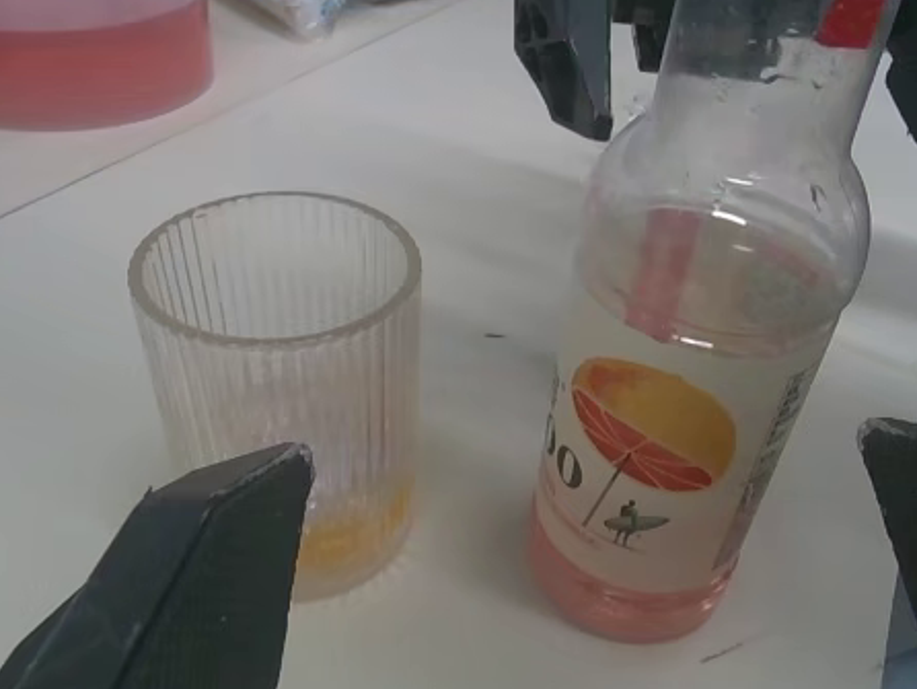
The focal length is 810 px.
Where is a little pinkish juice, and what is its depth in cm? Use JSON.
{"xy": [628, 589], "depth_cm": 20.9}
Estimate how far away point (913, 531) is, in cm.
9.0
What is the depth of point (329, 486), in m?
0.20
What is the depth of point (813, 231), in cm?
15.4
